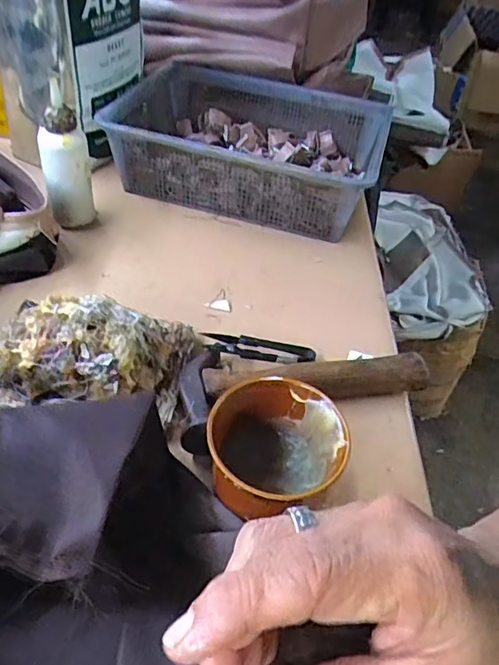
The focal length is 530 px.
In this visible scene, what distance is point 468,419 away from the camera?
1.425m

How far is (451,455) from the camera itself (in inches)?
53.57

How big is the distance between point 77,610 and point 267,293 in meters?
0.341

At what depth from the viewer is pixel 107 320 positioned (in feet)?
1.259

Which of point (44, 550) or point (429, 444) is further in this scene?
point (429, 444)

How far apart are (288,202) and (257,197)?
3.6 centimetres

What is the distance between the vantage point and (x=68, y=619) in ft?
0.809

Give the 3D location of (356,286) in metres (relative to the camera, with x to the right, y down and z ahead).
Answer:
(0.111, -0.047, 0.554)

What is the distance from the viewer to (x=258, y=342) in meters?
0.452

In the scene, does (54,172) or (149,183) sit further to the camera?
(149,183)

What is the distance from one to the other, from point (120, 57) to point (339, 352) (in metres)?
0.438

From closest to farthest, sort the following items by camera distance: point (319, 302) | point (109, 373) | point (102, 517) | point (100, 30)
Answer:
1. point (102, 517)
2. point (109, 373)
3. point (319, 302)
4. point (100, 30)

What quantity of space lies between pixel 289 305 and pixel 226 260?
86 millimetres

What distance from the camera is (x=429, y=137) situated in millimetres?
1784

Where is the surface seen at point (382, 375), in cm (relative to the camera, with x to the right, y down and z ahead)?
(10.6, 3.4, 42.5)

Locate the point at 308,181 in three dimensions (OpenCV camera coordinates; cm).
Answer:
(5.9, -15.2, 53.6)

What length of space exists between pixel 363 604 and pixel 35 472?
0.655 ft

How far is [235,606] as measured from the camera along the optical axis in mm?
137

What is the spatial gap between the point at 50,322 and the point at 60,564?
0.183 m

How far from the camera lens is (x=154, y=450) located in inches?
14.72

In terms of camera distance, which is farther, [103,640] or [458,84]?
[458,84]

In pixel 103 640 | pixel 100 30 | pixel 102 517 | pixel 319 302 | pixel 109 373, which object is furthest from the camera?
pixel 100 30

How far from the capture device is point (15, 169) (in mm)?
530
